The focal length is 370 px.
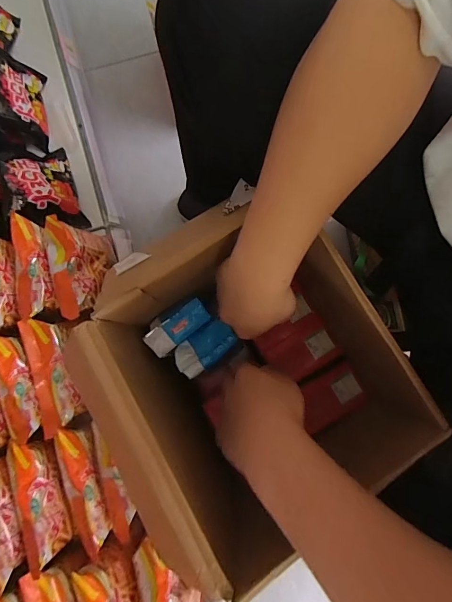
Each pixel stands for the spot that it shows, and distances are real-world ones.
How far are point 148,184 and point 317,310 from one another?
0.439m

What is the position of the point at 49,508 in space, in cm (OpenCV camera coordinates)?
(-20.1, 23.4, 47.3)

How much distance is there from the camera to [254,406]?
0.344 metres

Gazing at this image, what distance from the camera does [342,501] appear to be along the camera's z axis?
0.947ft

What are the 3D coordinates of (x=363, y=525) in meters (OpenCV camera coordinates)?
(0.099, 0.157, 0.281)

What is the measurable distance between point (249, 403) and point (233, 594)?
0.489 feet

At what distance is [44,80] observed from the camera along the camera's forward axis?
62.8 centimetres

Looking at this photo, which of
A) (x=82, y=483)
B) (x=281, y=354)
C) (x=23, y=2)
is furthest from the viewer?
(x=23, y=2)

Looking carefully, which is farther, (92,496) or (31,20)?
(31,20)

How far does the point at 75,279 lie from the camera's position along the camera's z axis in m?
0.492

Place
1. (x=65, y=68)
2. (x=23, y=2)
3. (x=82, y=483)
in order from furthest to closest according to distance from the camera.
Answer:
(x=23, y=2) → (x=65, y=68) → (x=82, y=483)

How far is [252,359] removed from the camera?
552mm

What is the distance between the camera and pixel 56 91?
2.098ft

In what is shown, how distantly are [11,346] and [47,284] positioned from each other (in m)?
0.085

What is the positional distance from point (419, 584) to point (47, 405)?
1.349 feet

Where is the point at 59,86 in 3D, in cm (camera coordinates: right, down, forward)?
(-30.1, -39.3, 64.5)

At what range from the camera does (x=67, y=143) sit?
63.3 centimetres

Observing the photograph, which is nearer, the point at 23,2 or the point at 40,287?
the point at 40,287

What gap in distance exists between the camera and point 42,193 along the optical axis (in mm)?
551

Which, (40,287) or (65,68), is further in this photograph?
(65,68)

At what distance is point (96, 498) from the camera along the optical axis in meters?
0.467

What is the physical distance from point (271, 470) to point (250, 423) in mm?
44

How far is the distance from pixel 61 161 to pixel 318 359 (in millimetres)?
525
